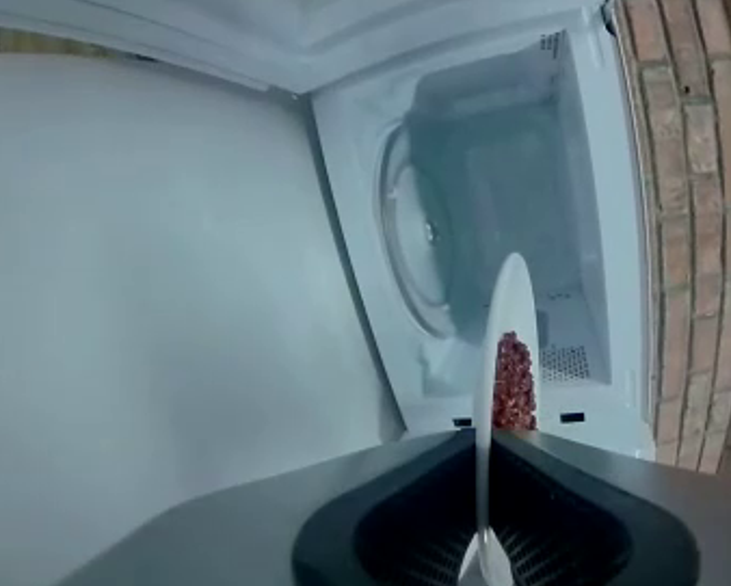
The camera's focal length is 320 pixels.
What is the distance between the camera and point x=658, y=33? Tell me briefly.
Roughly 25.8 centimeters.

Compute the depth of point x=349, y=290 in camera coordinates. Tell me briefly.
About 31.6 centimeters from the camera.

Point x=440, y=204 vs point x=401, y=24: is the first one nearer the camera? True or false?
False

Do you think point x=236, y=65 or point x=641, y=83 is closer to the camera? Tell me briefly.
Pretty sure it's point x=236, y=65.

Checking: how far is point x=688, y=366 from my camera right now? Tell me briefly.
About 39.4 centimeters.

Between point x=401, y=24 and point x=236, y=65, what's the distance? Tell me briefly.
Straight line: 10.4 centimeters.

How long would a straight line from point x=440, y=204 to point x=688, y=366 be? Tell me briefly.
I'd say 54.1 centimeters.

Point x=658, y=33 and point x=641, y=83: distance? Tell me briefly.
roughly 8.8 centimeters

